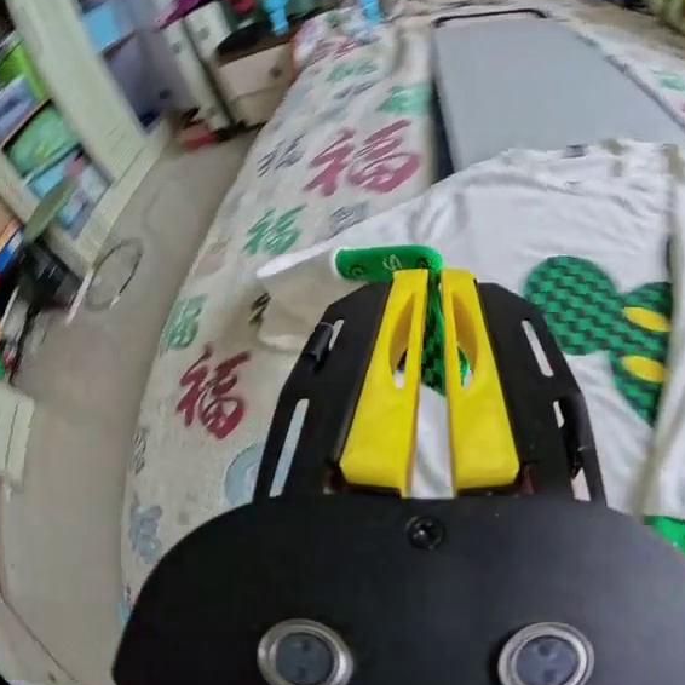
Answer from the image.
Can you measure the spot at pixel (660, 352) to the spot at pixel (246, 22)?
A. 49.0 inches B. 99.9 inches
B. 99.9 inches
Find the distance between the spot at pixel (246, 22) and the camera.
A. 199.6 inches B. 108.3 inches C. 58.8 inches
C. 58.8 inches
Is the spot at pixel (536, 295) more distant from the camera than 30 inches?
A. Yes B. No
B. No
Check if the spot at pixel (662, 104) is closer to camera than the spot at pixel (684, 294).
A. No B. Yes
A. No
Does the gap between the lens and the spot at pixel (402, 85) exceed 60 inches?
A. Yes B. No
B. No
